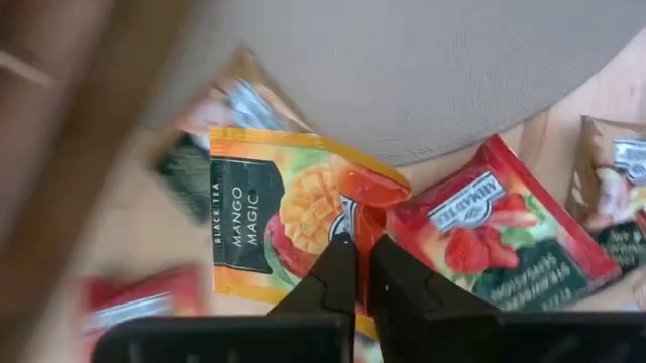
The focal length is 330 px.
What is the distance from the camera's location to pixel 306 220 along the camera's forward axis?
0.12 m

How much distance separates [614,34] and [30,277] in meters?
0.32

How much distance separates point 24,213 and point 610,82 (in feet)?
1.00

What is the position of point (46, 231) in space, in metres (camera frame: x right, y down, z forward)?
(-0.152, 0.025, 0.176)

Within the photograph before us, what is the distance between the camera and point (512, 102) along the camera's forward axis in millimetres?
155

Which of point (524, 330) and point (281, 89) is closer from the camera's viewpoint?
point (524, 330)

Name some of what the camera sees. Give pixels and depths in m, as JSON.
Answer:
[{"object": "red strawberry sachet", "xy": [496, 227], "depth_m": 0.148}]

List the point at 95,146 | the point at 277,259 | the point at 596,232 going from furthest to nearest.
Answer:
the point at 95,146
the point at 596,232
the point at 277,259

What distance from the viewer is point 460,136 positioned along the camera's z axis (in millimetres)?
157

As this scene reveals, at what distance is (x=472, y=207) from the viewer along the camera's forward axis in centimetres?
14.8

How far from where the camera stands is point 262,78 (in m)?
0.17

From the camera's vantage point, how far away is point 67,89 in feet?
0.57

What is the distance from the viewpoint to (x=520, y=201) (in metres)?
0.15

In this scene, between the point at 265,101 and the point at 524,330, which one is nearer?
the point at 524,330

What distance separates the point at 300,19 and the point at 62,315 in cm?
20.3

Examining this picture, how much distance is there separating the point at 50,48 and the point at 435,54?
7.92 inches

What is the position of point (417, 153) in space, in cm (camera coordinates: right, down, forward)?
(4.5, -1.5, 15.9)

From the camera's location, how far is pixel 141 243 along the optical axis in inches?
6.77
